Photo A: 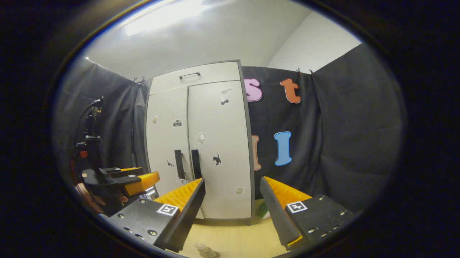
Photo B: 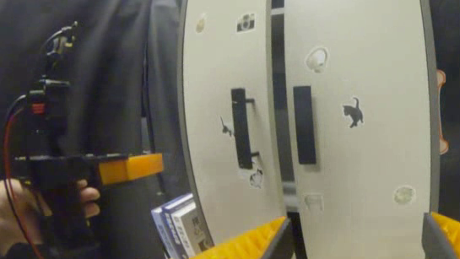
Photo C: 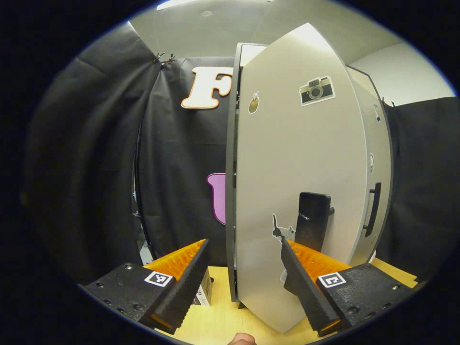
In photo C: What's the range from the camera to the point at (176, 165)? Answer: 685 mm
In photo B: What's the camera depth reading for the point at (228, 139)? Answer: 544 mm
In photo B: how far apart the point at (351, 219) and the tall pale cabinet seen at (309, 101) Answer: 274 mm
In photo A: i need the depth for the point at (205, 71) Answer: 530 mm
